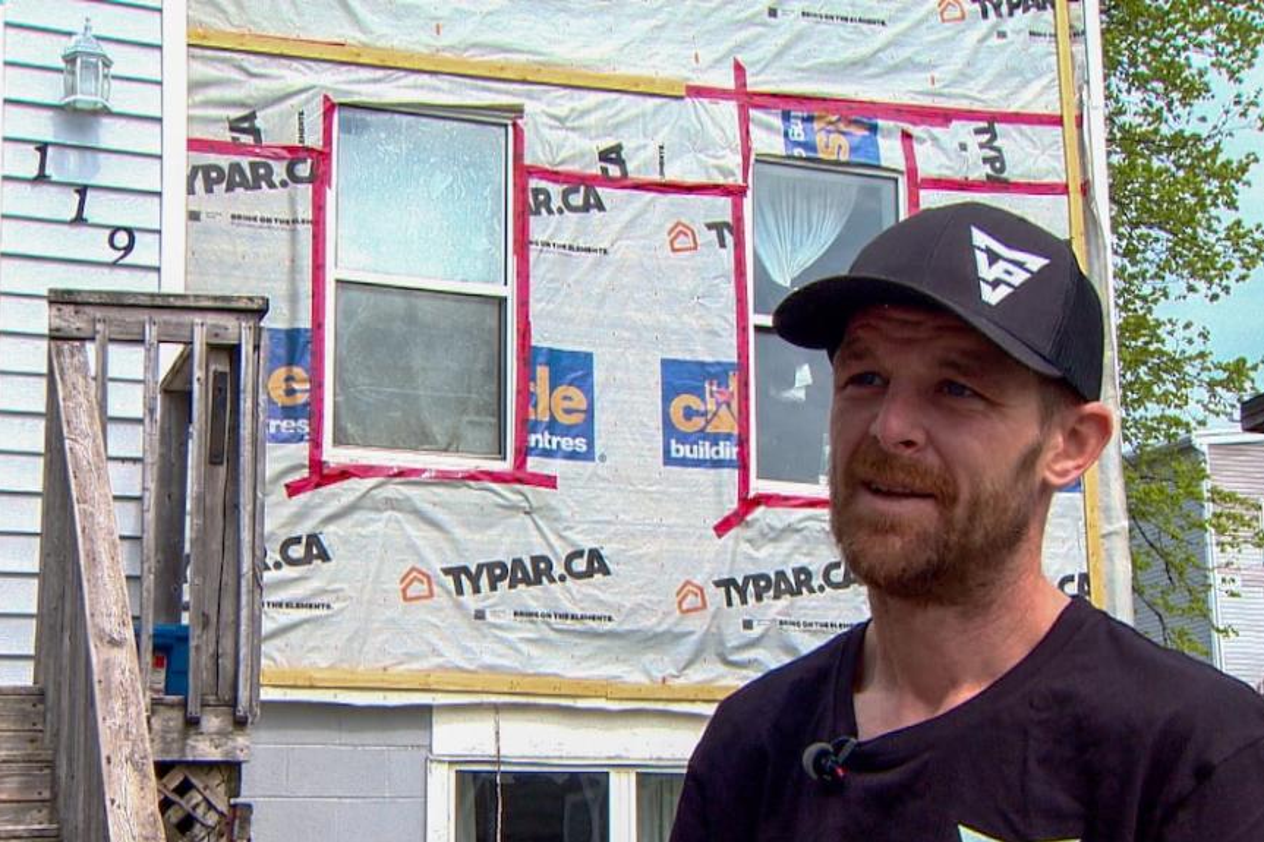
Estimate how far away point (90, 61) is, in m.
7.160
